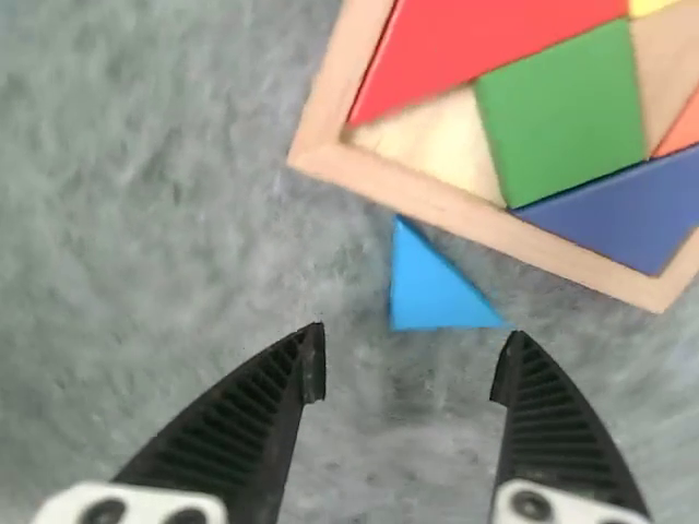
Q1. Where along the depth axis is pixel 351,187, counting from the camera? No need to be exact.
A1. Estimated at 13 centimetres.

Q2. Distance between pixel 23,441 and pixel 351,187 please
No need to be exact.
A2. About 14 centimetres apart.

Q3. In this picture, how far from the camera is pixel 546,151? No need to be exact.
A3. 13 centimetres from the camera.

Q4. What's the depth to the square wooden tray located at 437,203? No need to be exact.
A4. Roughly 13 centimetres.

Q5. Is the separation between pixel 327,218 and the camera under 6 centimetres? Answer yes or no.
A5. No.

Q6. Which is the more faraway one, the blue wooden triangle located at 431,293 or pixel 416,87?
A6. That would be the blue wooden triangle located at 431,293.

